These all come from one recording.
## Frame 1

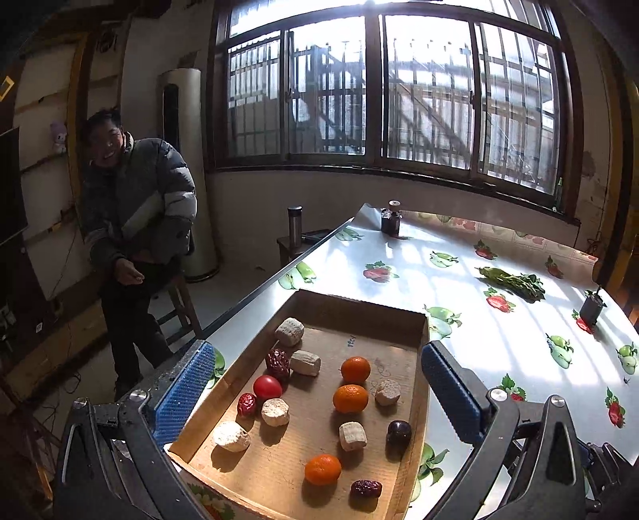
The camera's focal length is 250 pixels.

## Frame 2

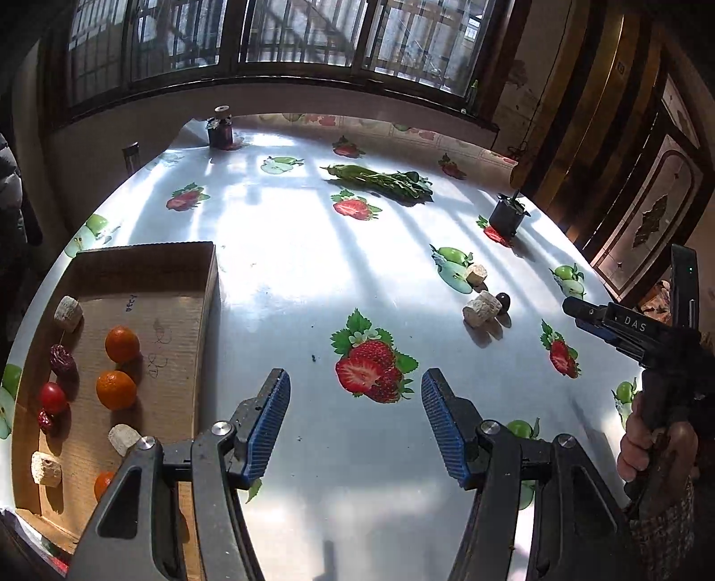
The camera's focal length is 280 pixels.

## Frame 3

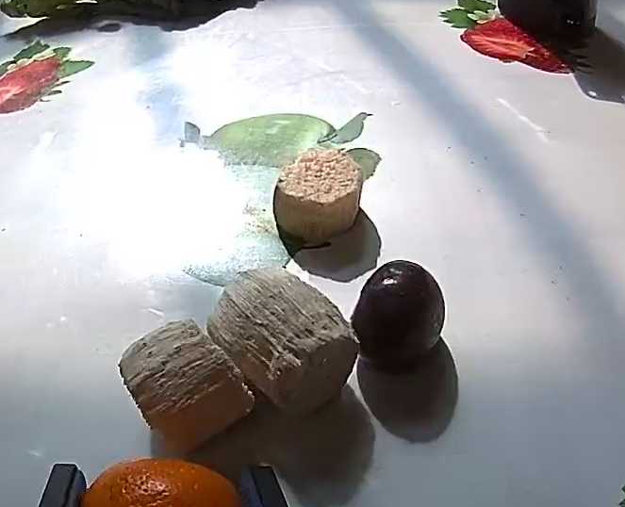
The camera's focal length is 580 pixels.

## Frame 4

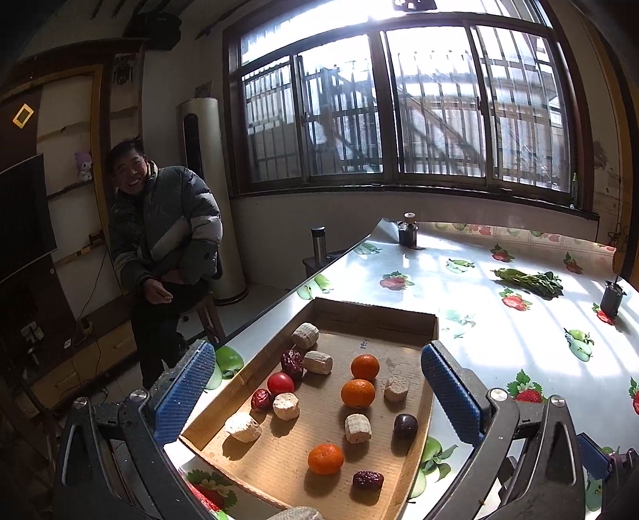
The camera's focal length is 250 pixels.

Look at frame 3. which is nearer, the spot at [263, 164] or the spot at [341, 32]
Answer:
The spot at [263, 164]
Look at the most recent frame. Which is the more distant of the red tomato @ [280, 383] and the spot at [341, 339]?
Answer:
The spot at [341, 339]
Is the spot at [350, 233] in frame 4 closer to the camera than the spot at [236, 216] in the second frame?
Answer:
No
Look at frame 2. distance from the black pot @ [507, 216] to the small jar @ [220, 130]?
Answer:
Roughly 61.0 cm
